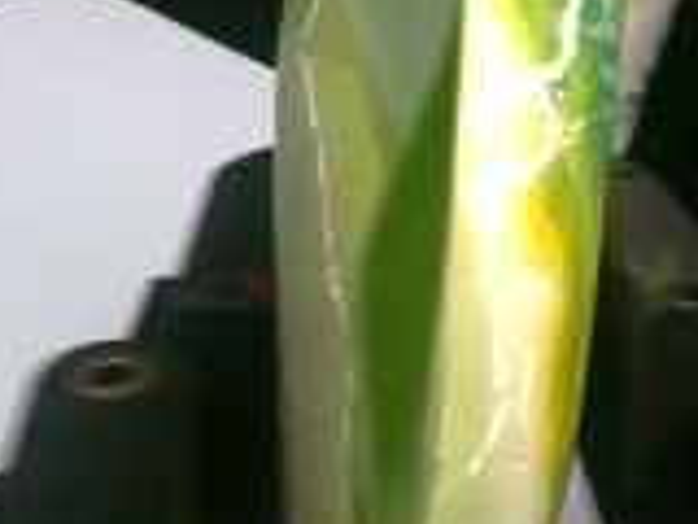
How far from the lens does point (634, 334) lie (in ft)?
0.265

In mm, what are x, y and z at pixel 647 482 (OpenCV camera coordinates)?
(25, 19, 82)

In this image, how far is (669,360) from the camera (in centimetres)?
7.9

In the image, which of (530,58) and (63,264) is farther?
(63,264)

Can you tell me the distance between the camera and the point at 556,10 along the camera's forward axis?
0.067m

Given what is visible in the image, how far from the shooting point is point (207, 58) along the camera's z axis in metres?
0.551

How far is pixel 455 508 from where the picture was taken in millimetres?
65

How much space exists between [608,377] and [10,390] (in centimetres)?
27.0

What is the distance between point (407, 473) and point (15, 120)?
43.4 cm

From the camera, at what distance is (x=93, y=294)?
14.33 inches

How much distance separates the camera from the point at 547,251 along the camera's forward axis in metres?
0.067

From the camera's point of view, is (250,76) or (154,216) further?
(250,76)

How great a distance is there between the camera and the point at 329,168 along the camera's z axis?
0.071 metres

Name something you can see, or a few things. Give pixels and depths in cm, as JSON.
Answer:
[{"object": "bag", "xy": [460, 216], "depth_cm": 6.3}]

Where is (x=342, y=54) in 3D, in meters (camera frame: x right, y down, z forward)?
(0.000, -0.015, 0.069)

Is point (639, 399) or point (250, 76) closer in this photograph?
point (639, 399)
